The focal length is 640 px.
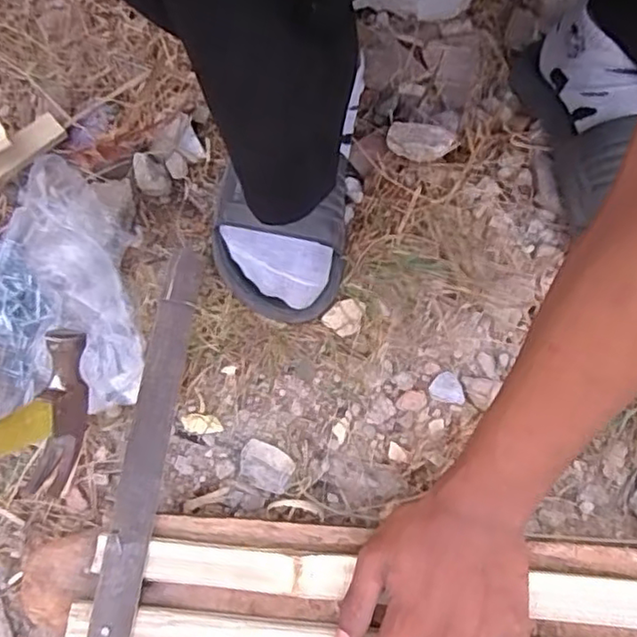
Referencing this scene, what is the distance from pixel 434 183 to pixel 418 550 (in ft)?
1.005

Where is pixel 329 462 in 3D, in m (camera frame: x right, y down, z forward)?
(0.008, 0.111, 0.482)

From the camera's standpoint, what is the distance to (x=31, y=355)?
493 mm

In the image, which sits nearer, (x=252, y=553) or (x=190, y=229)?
(x=252, y=553)

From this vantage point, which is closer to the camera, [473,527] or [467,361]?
[473,527]

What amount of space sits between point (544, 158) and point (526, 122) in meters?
0.048

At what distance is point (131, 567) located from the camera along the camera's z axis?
1.310 feet

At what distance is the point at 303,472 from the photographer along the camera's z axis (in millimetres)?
485

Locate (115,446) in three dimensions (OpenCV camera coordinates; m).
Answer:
(-0.156, 0.099, 0.483)

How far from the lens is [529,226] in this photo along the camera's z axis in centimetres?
55.5

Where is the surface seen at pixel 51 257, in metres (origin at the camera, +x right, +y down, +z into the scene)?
(-0.200, -0.044, 0.479)

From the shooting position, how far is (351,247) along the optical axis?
0.540m

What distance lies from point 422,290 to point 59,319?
0.285 metres

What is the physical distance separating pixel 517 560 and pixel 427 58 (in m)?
0.448

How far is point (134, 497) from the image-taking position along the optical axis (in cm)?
41.2

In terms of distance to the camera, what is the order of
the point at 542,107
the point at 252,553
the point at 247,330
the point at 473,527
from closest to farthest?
the point at 473,527 < the point at 252,553 < the point at 247,330 < the point at 542,107

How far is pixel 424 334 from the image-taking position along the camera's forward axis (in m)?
0.516

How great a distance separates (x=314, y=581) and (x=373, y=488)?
4.06 inches

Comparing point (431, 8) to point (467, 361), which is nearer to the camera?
point (467, 361)

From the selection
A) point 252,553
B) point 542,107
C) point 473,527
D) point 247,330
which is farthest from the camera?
point 542,107

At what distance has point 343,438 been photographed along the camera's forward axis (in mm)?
484

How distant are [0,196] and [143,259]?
12.9 centimetres

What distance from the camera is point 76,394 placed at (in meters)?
0.393
